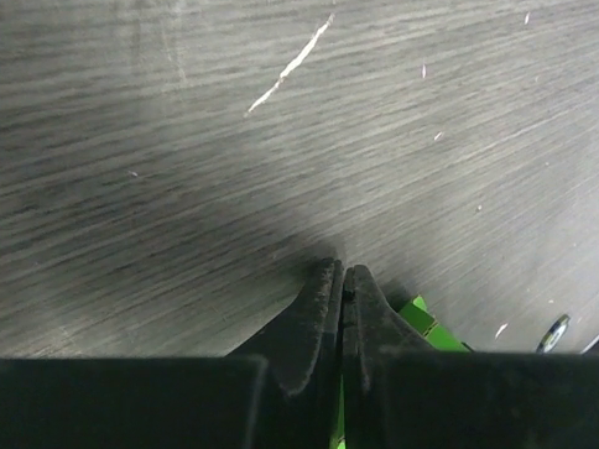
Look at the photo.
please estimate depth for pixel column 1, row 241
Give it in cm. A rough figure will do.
9 centimeters
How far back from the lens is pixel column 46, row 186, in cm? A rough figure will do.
9 centimeters
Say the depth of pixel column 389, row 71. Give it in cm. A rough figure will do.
12 centimeters
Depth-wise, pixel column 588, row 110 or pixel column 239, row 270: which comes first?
pixel column 239, row 270
